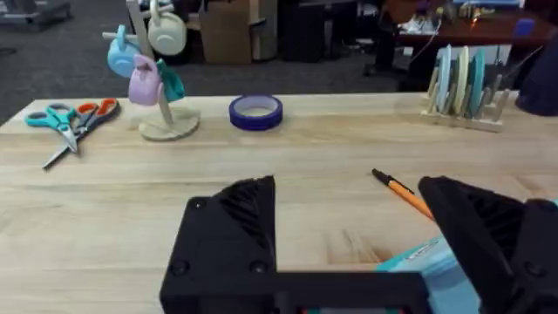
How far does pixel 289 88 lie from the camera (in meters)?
2.648

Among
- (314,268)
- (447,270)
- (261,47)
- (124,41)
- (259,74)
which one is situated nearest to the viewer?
(447,270)

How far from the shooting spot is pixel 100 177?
0.456m

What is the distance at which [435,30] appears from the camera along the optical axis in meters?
1.329

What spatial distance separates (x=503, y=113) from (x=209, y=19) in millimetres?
2785

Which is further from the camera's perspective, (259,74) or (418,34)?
(259,74)

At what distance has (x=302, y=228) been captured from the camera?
0.377 meters

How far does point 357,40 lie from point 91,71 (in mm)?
2651

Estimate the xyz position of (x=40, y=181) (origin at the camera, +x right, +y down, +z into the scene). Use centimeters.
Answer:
(-33.5, 3.1, 45.1)

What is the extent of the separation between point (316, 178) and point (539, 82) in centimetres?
45.4

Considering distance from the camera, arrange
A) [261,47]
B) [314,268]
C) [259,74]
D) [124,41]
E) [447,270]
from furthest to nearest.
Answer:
[261,47]
[259,74]
[124,41]
[314,268]
[447,270]

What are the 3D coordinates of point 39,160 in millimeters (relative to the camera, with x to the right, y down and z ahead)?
(-367, 1, 491)

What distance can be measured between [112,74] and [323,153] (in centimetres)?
308.1

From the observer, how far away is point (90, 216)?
39.6 cm

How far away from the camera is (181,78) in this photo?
9.350ft

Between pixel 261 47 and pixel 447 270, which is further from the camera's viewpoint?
pixel 261 47

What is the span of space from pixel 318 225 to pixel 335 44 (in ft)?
10.995

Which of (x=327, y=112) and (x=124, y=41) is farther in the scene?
(x=327, y=112)

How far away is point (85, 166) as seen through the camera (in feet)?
1.573

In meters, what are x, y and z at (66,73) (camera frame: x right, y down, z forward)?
(-2.003, -0.825, 3.029)

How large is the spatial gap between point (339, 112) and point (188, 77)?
253.3 centimetres

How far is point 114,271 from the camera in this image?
0.334m

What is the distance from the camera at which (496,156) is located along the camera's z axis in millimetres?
481
